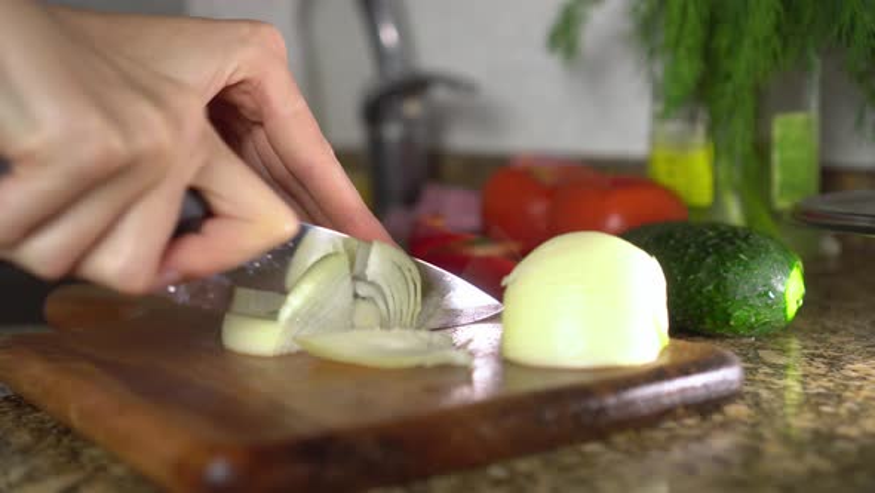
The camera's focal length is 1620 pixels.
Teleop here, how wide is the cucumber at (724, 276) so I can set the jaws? approximately 5.2 cm
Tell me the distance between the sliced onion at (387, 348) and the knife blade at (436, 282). approximately 8.1 cm
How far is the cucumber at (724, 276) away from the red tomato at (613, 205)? approximately 21.9 cm
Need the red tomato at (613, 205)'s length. approximately 7.8 cm
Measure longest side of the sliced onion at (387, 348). approximately 7.1 cm
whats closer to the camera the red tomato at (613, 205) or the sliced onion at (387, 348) the sliced onion
